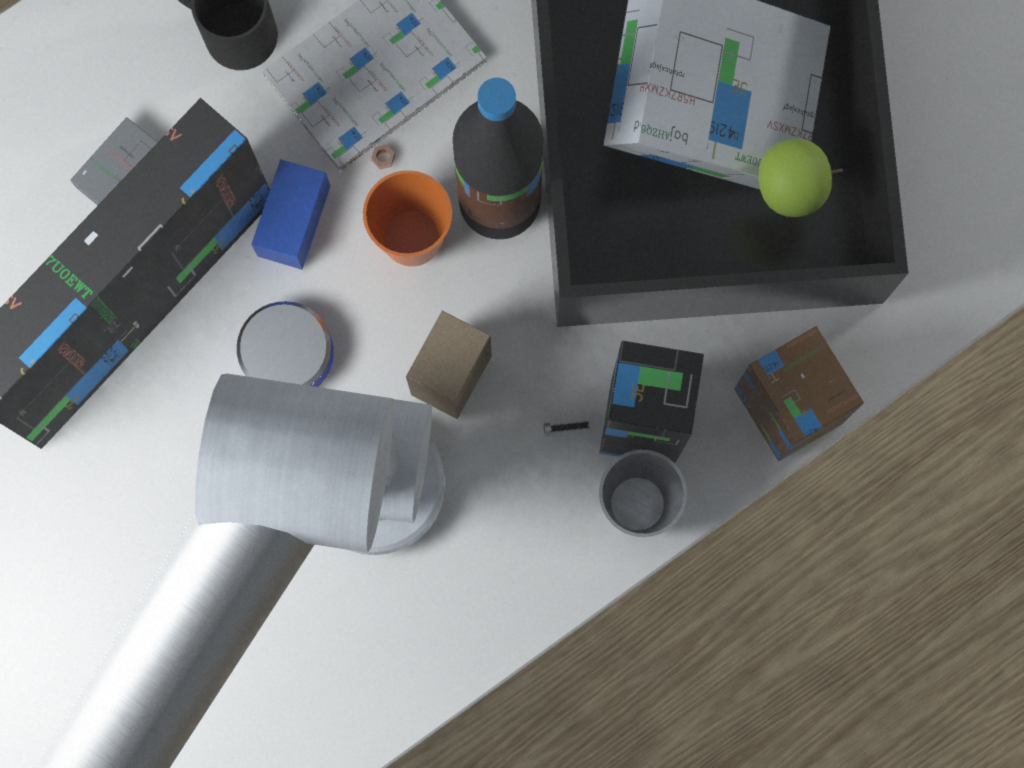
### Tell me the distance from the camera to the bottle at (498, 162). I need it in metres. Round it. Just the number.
1.6

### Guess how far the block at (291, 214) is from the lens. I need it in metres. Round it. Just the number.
1.8

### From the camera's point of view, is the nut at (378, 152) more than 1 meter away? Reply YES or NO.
YES.

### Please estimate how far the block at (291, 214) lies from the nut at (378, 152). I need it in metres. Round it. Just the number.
0.1

